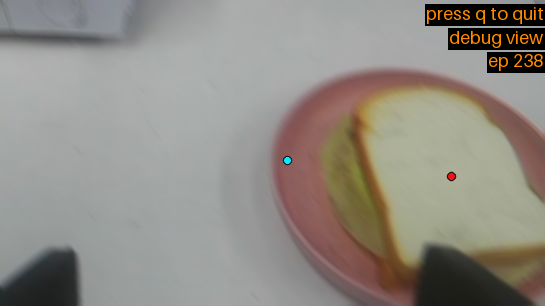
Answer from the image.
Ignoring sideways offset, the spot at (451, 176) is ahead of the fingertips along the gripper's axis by 9.6 inches.
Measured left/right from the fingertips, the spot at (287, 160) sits 1.4 inches right.
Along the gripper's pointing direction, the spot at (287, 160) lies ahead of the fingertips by 11.7 inches.
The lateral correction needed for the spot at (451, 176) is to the right.
